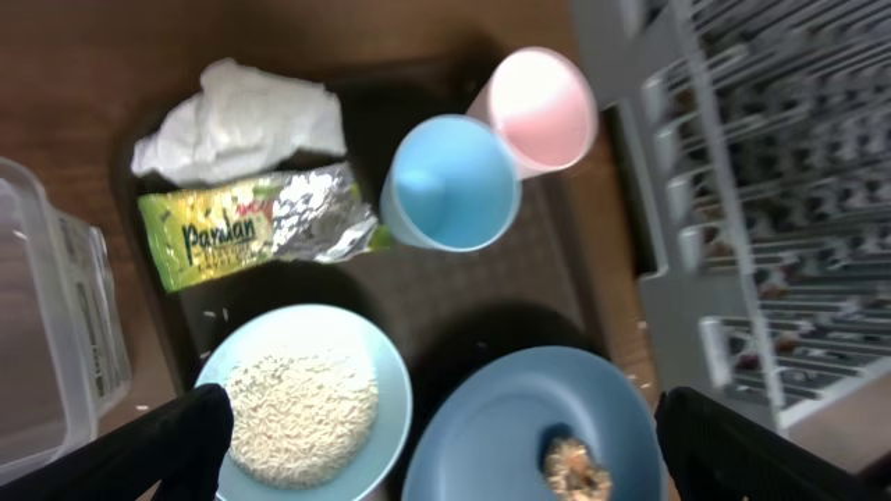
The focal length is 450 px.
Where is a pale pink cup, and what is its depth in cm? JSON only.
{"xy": [533, 103], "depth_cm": 30.5}
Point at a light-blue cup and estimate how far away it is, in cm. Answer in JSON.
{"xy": [450, 196], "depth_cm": 32.2}
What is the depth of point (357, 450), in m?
0.281
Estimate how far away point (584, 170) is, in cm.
38.7
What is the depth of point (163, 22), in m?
0.287
